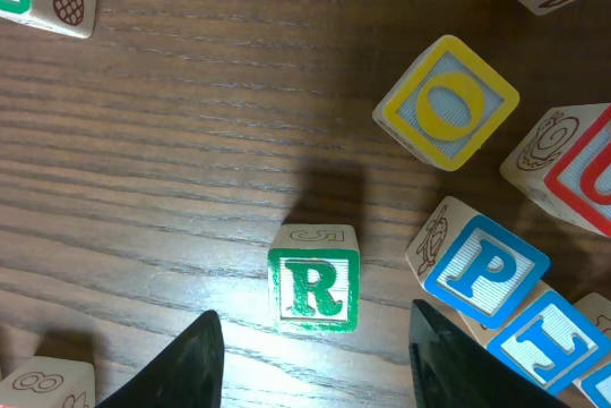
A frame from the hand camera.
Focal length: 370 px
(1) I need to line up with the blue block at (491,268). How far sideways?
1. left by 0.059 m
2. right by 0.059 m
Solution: 2
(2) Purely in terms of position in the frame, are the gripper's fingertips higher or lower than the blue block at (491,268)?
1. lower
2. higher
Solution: 1
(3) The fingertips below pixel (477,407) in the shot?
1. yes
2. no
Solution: 2
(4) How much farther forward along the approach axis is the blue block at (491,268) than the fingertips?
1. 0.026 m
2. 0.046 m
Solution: 1
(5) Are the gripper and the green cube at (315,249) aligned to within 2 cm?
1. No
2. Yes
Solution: 2
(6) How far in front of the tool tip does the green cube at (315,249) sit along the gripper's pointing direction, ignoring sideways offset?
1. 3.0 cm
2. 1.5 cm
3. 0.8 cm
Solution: 1
